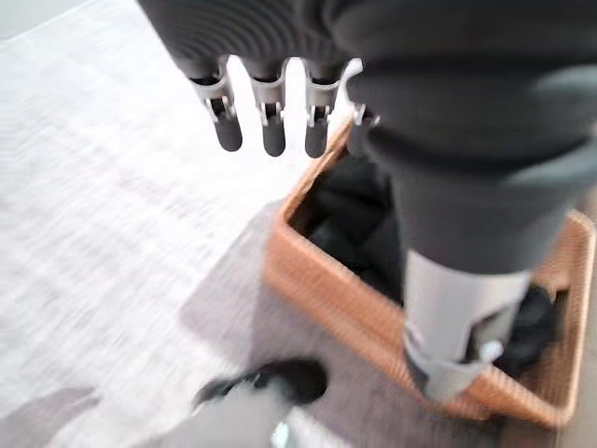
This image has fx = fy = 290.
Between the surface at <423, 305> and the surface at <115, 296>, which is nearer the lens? the surface at <423, 305>
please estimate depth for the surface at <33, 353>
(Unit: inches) 18.7 inches
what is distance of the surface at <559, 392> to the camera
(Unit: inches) 13.9 inches
